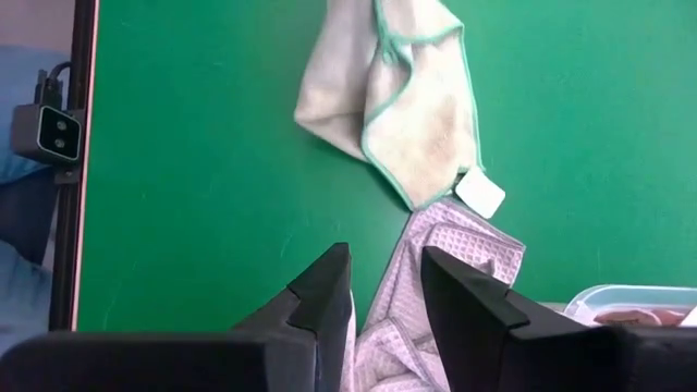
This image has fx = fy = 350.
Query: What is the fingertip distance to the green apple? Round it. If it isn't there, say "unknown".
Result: unknown
Query: Along the approach direction, how far must the gripper still advance to reach the small white tag? Round it. If it isn't there, say "unknown".
Result: 23 cm
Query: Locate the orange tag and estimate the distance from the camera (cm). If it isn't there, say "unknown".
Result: unknown
